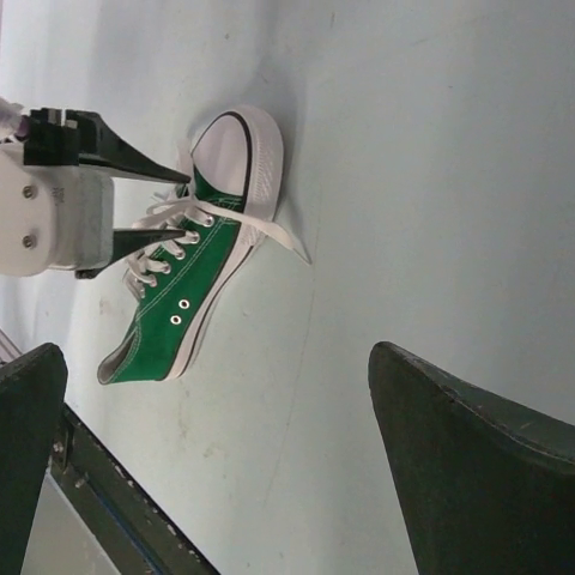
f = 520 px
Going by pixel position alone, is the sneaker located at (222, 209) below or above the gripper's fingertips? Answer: The sneaker located at (222, 209) appears above the gripper's fingertips in the picture.
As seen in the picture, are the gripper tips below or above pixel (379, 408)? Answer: In the picture, the gripper tips are above pixel (379, 408).
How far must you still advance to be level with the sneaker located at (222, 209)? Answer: The approach depth from the fingertips to the sneaker located at (222, 209) is about 7.8 inches.
